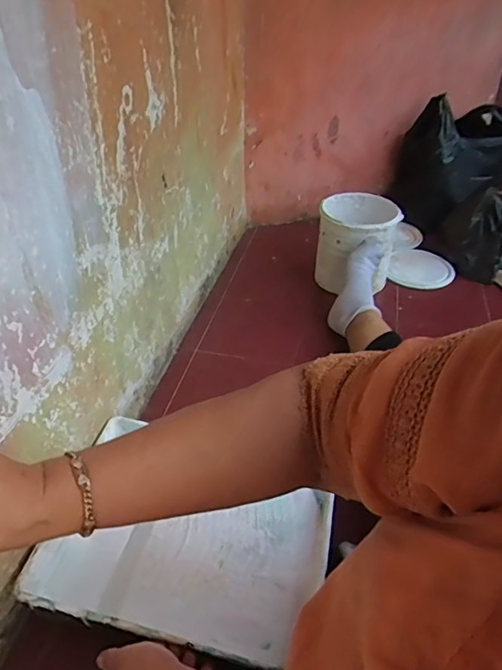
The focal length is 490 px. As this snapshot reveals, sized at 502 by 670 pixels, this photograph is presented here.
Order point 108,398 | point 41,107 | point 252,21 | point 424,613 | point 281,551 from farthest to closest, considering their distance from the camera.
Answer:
point 252,21
point 108,398
point 281,551
point 41,107
point 424,613

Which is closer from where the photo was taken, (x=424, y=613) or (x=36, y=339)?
(x=424, y=613)

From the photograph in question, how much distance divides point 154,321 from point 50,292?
322 mm

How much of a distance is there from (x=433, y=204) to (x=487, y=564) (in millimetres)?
1415

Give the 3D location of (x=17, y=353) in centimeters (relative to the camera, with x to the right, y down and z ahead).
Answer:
(-25.2, 2.0, 53.4)

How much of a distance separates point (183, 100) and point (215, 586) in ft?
2.510

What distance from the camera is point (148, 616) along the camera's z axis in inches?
23.05

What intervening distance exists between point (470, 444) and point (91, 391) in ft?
1.846

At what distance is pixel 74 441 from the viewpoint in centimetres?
67.3

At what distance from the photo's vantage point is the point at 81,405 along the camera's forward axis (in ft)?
2.225

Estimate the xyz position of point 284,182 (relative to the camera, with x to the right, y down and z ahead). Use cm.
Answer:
(9.5, -43.0, 139.2)

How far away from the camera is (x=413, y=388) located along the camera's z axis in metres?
0.295

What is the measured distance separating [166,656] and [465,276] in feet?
3.557

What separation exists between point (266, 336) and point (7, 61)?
69.8 cm

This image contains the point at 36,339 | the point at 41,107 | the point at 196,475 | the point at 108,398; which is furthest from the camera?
the point at 108,398

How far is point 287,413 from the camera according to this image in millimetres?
350

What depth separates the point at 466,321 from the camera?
3.586ft

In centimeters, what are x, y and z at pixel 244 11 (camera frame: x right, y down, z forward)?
(-1.4, -68.4, 104.6)

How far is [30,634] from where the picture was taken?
585mm

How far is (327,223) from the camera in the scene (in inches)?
42.99

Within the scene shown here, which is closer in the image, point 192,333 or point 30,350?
point 30,350

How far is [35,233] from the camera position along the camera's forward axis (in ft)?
1.736

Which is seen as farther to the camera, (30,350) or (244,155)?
(244,155)
